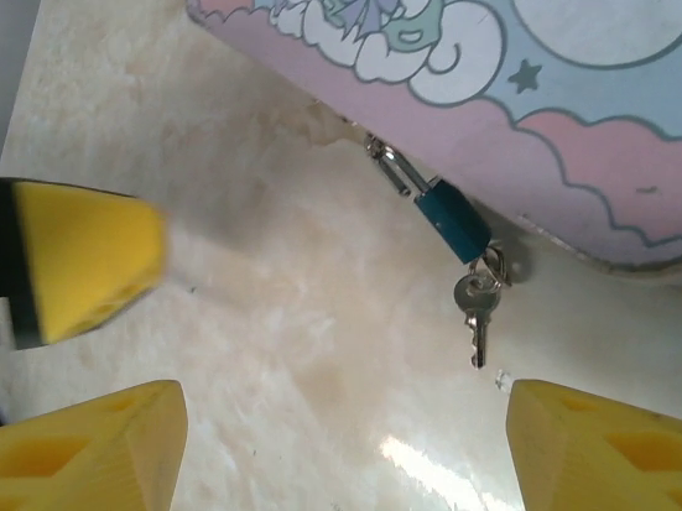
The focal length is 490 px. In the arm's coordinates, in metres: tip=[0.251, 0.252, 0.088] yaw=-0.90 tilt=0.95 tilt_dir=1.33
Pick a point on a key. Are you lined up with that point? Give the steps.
Key: pixel (478, 317)
Going straight down, the gripper lands at: (510, 380)
Offset right in the image ≈ -0.009 m
Offset up in the image ≈ 0.020 m
Image right, in the arm's axes = (cos(yaw), sin(yaw)) = (cos(-0.90), sin(-0.90)) = (0.622, -0.783)
Image up, in the arm's axes = (-sin(yaw), cos(yaw)) = (0.783, 0.622)
Move = offset right * image right + offset up * image up = -0.009 * (0.622, -0.783) + 0.020 * (0.783, 0.622) = (0.010, 0.019) m
Goal = tip + move = (0.251, 0.252) + (0.010, 0.019) = (0.261, 0.271) m
Distance to move = sqrt(0.010^2 + 0.019^2) = 0.021 m
Lined up (within 0.02 m)? 0.021 >= 0.02, so no
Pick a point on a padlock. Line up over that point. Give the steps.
Padlock: pixel (452, 223)
Going straight down, the gripper lands at: (510, 380)
Offset right in the image ≈ -0.001 m
Offset up in the image ≈ 0.045 m
Image right, in the arm's axes = (cos(yaw), sin(yaw)) = (cos(-0.90), sin(-0.90)) = (0.622, -0.783)
Image up, in the arm's axes = (-sin(yaw), cos(yaw)) = (0.783, 0.622)
Move = offset right * image right + offset up * image up = -0.001 * (0.622, -0.783) + 0.045 * (0.783, 0.622) = (0.035, 0.029) m
Goal = tip + move = (0.251, 0.252) + (0.035, 0.029) = (0.286, 0.281) m
Distance to move = sqrt(0.035^2 + 0.029^2) = 0.045 m
Already lined up (within 0.02 m)? 0.045 >= 0.02, so no
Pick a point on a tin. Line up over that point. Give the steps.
Tin: pixel (592, 166)
Going straight down, the gripper lands at: (510, 380)
Offset right in the image ≈ 0.047 m
Offset up in the image ≈ 0.038 m
Image right, in the arm's axes = (cos(yaw), sin(yaw)) = (cos(-0.90), sin(-0.90)) = (0.622, -0.783)
Image up, in the arm's axes = (-sin(yaw), cos(yaw)) = (0.783, 0.622)
Move = offset right * image right + offset up * image up = 0.047 * (0.622, -0.783) + 0.038 * (0.783, 0.622) = (0.059, -0.013) m
Goal = tip + move = (0.251, 0.252) + (0.059, -0.013) = (0.310, 0.239) m
Distance to move = sqrt(0.059^2 + (-0.013)^2) = 0.060 m
Already lined up (within 0.02 m)? 0.060 >= 0.02, so no
